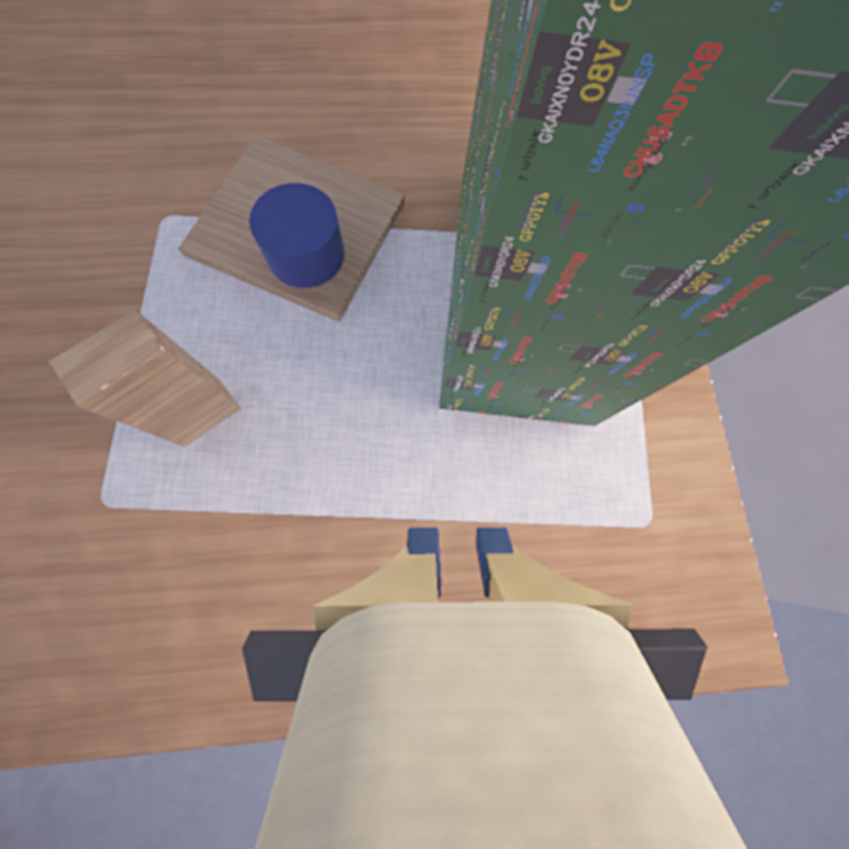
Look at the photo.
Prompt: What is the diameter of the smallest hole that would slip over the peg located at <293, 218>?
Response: 5 cm.

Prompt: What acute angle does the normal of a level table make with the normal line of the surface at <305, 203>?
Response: 0 deg.

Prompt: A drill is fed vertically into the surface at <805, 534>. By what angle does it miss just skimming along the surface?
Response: 0 deg.

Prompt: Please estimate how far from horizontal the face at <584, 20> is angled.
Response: 90 deg.

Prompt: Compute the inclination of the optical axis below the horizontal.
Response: 76 deg.

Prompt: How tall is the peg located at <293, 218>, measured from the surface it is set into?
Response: 3 cm.

